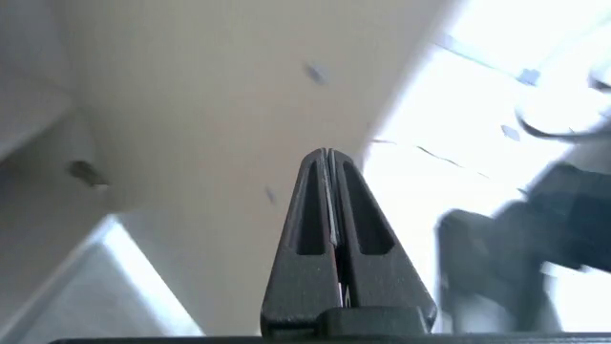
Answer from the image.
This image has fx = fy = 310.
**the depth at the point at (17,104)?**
40.6 cm

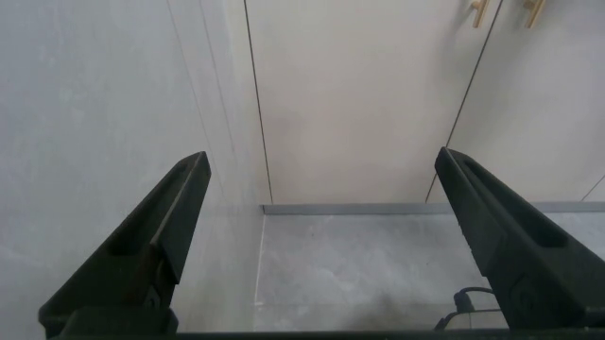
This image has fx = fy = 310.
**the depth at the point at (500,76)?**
55.6 cm

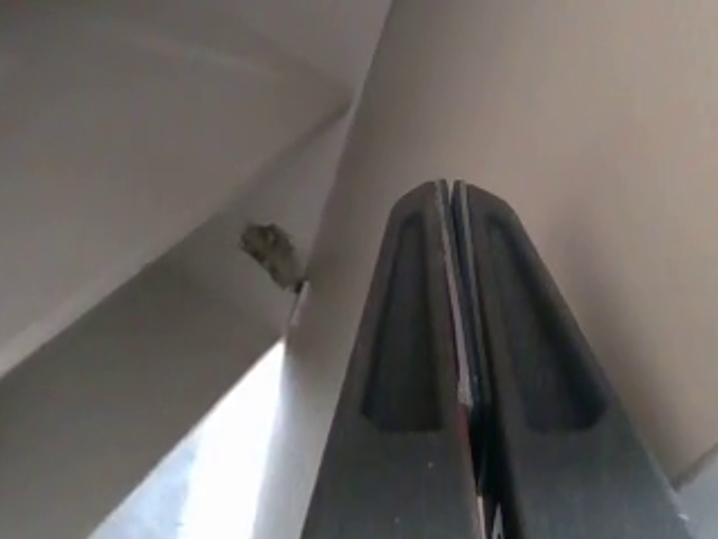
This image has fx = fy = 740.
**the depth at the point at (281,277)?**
59.2 cm

